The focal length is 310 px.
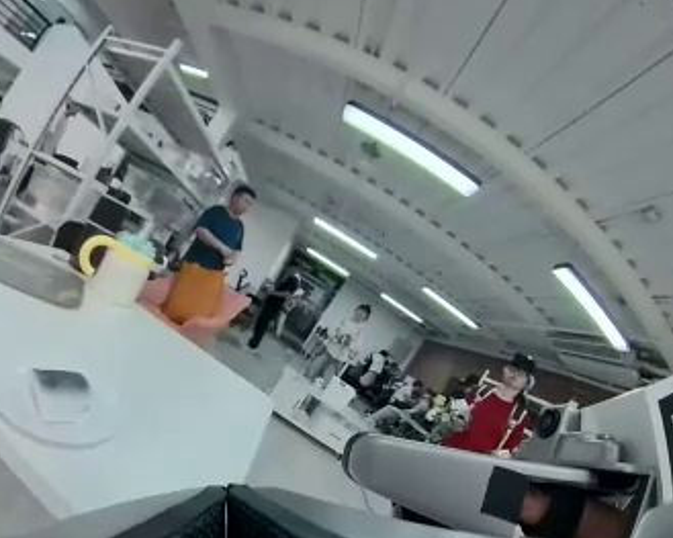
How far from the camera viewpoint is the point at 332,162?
3699mm

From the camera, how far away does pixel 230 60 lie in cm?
265.9

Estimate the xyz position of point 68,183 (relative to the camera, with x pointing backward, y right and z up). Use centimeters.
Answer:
(-133.2, -146.9, 58.0)

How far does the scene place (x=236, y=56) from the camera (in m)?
2.661

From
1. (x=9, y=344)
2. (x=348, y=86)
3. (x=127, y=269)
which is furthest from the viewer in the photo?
(x=348, y=86)

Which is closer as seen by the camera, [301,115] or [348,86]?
[348,86]

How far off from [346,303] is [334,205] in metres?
1.336

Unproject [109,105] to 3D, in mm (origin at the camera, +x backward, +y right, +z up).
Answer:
(-1367, -1182, 1003)

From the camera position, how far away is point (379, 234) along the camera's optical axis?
14.418 feet

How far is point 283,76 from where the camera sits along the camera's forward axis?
107.86 inches

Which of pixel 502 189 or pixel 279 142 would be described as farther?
pixel 279 142

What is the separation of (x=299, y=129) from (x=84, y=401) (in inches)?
143.93

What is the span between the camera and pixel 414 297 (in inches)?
172.53

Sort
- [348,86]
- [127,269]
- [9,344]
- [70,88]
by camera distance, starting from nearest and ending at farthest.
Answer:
[9,344] → [127,269] → [70,88] → [348,86]

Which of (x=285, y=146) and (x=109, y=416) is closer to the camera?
(x=109, y=416)

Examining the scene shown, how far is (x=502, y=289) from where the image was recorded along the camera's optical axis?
376.6cm

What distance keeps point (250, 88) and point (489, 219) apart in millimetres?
2699

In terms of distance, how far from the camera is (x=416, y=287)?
4362 millimetres

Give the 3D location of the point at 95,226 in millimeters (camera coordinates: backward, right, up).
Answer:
(-552, -523, 120)

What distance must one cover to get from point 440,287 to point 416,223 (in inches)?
50.45

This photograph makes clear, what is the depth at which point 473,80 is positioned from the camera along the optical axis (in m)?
1.887

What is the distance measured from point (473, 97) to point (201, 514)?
8.074 ft

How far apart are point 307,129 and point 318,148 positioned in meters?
0.290
